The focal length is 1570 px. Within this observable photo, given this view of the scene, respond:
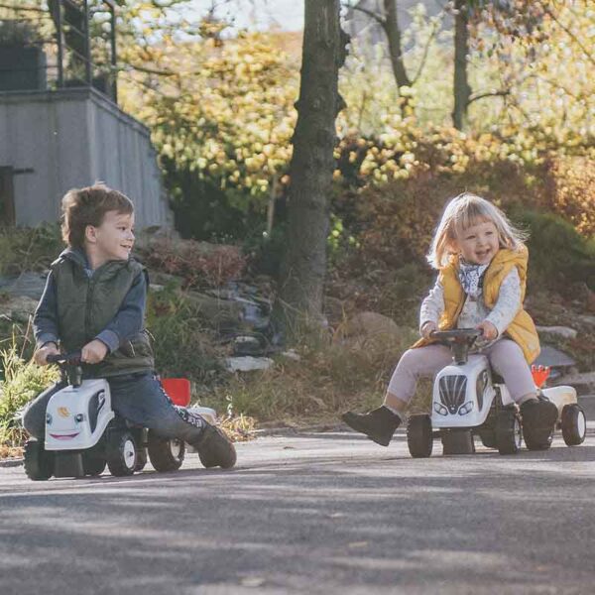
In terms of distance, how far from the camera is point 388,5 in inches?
1167

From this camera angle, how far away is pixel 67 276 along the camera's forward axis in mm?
7324

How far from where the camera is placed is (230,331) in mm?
15203

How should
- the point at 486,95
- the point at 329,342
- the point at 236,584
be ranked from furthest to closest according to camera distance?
the point at 486,95 → the point at 329,342 → the point at 236,584

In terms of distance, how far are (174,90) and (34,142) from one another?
23.8 feet

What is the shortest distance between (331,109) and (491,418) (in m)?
8.16

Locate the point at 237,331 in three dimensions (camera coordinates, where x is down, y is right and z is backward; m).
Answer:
(0.33, -0.58, -15.16)

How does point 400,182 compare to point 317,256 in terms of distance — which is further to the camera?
point 400,182

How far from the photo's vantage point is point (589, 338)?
1766 centimetres

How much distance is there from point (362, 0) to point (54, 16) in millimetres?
8489

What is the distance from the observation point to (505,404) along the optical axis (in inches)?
312

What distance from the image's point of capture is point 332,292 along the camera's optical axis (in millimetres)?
19594

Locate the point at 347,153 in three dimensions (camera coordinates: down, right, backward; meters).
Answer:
(-2.14, 0.74, -23.23)

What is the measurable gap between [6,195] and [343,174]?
19.7 ft

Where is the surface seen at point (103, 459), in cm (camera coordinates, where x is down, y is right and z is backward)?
(74, -88, -714)

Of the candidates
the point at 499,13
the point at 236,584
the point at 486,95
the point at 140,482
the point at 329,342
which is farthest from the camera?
the point at 486,95

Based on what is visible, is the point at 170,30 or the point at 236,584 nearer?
the point at 236,584

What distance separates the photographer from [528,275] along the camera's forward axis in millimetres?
20047

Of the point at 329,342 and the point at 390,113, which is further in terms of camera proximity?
the point at 390,113

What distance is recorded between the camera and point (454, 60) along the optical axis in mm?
29562

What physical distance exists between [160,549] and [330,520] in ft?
2.07

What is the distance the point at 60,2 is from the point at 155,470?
1338cm

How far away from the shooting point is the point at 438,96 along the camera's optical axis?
44.6 meters
